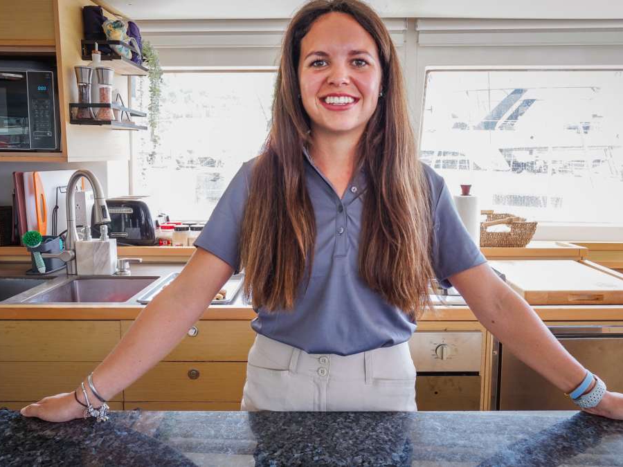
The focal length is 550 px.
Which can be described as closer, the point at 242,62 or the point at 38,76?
the point at 38,76

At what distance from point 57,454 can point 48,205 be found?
1931mm

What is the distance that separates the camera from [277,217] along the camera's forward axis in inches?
44.2

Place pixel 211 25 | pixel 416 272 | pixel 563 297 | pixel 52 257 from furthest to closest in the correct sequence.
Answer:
1. pixel 211 25
2. pixel 52 257
3. pixel 563 297
4. pixel 416 272

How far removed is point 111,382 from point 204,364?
3.11ft

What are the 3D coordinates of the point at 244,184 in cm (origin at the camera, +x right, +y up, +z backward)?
(-14, 10, -116)

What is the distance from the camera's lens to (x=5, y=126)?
2131 mm

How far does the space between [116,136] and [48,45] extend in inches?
23.8

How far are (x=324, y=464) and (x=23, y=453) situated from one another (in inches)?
16.0

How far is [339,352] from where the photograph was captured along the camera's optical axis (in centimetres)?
108

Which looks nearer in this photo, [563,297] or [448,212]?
[448,212]

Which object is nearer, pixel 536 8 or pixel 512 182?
pixel 536 8

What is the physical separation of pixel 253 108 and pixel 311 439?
237 centimetres

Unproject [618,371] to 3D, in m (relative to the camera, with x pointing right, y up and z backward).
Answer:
(1.05, -0.47, -1.85)

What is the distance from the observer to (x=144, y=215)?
8.44ft

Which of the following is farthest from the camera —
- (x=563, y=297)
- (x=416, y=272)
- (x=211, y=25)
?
(x=211, y=25)

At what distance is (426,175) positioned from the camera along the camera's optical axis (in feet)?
3.96

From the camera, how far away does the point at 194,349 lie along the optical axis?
187 centimetres

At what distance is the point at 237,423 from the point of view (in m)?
0.84

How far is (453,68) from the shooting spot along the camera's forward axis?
2837mm

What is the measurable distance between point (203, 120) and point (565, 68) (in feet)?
6.31

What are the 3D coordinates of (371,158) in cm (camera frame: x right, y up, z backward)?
(13, 16, -116)

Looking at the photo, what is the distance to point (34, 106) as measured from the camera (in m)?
2.10
